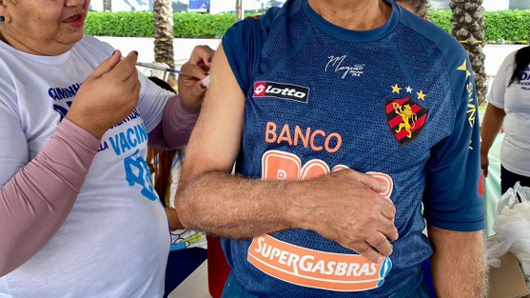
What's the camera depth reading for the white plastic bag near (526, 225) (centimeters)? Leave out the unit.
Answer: 131.7
